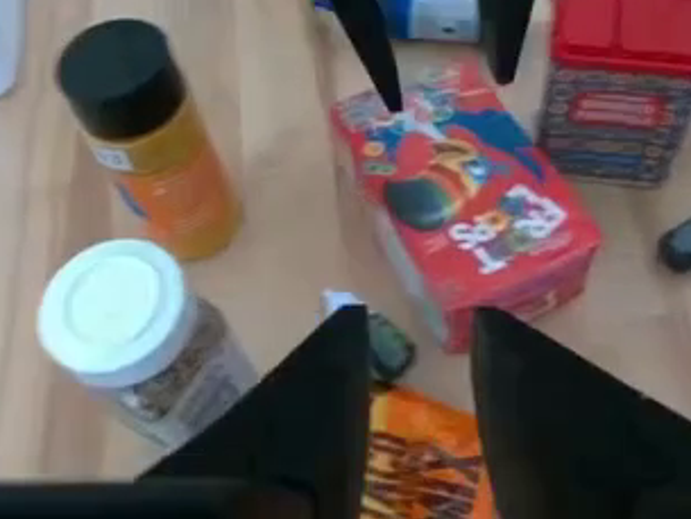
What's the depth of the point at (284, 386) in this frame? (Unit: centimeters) roughly 7.9 centimeters
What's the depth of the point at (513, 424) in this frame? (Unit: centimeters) roughly 8.6 centimeters
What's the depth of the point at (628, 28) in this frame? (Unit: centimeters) roughly 28.8 centimeters
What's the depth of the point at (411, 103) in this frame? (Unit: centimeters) roughly 32.3 centimeters
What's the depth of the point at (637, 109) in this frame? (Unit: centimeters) roughly 30.6 centimeters
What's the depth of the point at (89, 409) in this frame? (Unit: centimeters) roughly 32.0 centimeters
